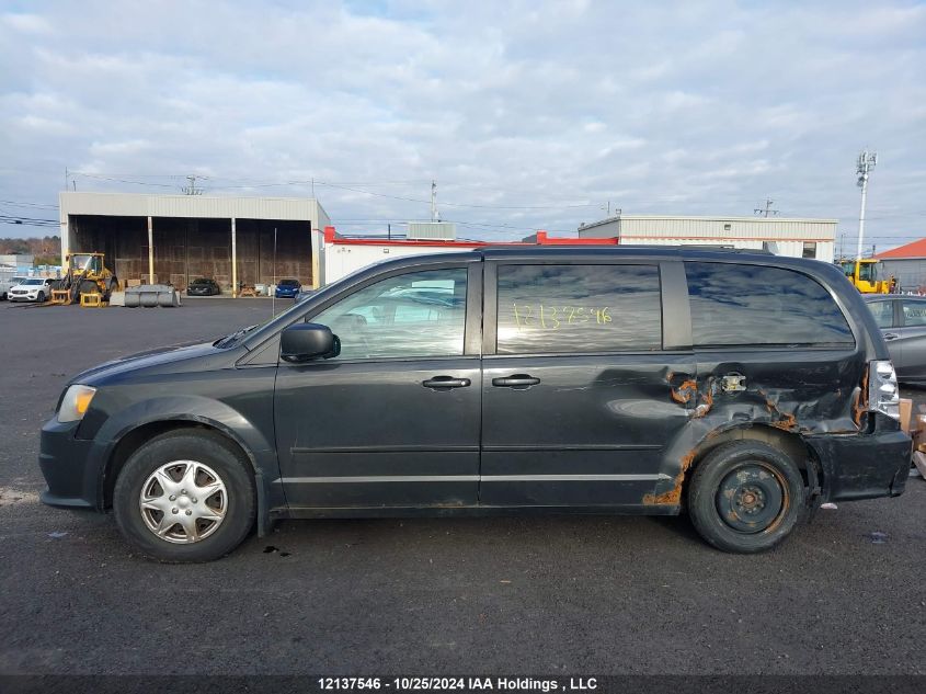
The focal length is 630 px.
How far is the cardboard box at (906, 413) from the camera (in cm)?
559.2
